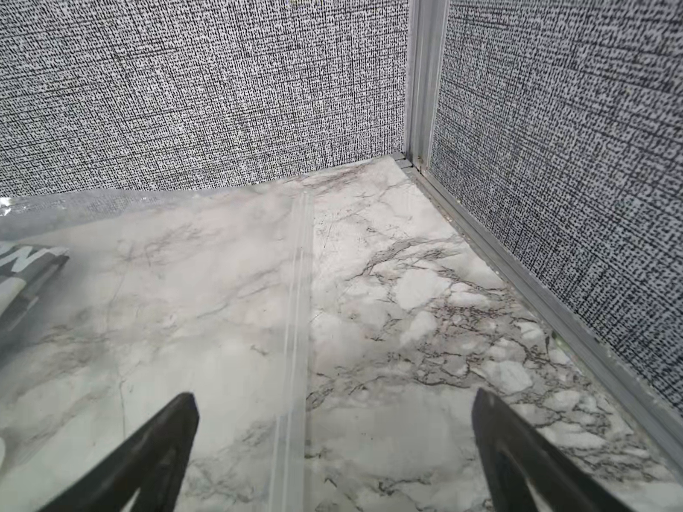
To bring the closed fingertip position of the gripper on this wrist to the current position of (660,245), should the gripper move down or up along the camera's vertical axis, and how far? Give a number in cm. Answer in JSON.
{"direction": "up", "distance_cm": 5.6}

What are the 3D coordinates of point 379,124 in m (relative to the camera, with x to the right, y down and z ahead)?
(0.063, -0.211, 0.486)

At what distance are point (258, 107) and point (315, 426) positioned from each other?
409 millimetres

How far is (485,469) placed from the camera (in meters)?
0.099

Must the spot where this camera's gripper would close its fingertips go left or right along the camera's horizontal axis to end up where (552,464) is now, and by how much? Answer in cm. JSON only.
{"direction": "right", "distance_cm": 5.2}

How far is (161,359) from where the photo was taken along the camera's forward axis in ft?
0.834

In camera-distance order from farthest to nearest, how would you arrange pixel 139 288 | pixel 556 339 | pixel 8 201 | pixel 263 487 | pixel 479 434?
pixel 8 201 → pixel 139 288 → pixel 556 339 → pixel 263 487 → pixel 479 434

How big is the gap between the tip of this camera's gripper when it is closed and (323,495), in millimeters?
122

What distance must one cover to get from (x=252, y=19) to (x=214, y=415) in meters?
0.427

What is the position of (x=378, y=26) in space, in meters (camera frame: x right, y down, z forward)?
(0.052, -0.305, 0.401)

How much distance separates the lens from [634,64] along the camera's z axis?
206 mm

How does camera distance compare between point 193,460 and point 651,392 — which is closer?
point 193,460

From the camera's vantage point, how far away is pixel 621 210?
236 mm

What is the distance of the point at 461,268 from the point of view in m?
0.296

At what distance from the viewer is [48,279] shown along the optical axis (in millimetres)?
300

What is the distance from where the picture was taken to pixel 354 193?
16.15 inches

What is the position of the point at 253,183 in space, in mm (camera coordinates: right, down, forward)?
(-154, -118, 492)

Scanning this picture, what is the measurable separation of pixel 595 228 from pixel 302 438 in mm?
295

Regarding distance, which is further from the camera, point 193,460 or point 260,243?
point 260,243

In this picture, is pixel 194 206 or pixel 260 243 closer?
pixel 260 243

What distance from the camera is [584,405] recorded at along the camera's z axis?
0.201 metres

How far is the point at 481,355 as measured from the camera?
0.761 ft

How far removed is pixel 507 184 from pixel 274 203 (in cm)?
30.5

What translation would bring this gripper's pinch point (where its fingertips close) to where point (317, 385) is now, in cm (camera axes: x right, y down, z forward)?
(-1.8, 4.6, 13.0)

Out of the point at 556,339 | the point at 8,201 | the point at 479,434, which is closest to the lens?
the point at 479,434

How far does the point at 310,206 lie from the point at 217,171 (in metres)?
0.187

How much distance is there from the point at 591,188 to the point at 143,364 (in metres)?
0.421
